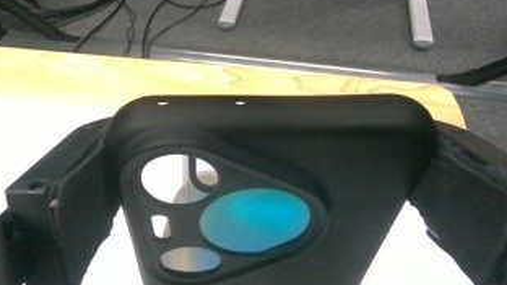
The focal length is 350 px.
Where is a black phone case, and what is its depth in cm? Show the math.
Position in the image: (267, 199)
Opposite edges: (122, 205), (402, 205)
Apparent size = 402 - 122 = 280 px
Physical size ≈ 6.9 cm
Depth = focal length * physical size / apparent size = 350 * 6.9 / 280 = 8.6 cm
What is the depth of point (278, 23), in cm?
144.6
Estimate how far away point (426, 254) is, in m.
0.26
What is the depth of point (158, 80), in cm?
40.0
